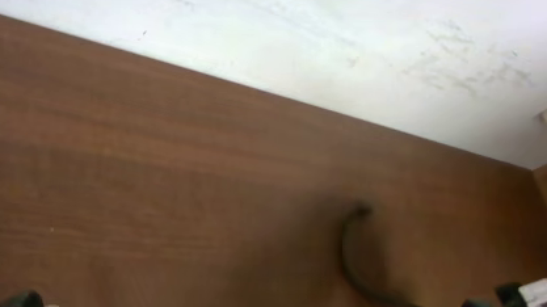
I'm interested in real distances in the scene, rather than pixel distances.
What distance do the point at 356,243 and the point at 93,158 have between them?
343 millimetres

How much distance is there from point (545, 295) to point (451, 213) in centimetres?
26.9

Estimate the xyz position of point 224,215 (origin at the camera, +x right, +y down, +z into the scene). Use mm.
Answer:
(-54, 70, 473)

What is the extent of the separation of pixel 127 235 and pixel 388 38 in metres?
0.397

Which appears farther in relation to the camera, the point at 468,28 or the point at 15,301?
the point at 468,28

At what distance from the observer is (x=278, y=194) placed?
53.2cm

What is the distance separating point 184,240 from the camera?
0.430 meters

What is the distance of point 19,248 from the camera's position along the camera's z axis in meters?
0.344

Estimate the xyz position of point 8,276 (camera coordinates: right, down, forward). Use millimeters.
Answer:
(-213, 99, 330)

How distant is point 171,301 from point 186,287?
0.069 feet

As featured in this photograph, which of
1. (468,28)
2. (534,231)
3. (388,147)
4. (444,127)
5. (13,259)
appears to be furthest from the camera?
(534,231)

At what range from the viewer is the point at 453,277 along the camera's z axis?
2.110 feet

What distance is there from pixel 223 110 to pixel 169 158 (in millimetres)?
112

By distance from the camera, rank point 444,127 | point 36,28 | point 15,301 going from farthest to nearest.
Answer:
point 444,127 > point 36,28 > point 15,301

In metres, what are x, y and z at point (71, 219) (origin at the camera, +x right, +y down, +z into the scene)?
(-0.184, 0.060, 0.379)

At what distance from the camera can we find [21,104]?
406mm

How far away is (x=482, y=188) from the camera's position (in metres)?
0.826

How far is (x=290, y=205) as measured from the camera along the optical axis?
0.534m

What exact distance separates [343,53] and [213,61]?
0.558 ft

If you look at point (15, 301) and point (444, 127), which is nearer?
point (15, 301)

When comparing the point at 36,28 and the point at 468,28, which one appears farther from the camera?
the point at 468,28

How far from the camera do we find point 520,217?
85.4cm

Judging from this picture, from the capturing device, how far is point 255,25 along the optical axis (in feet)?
1.662
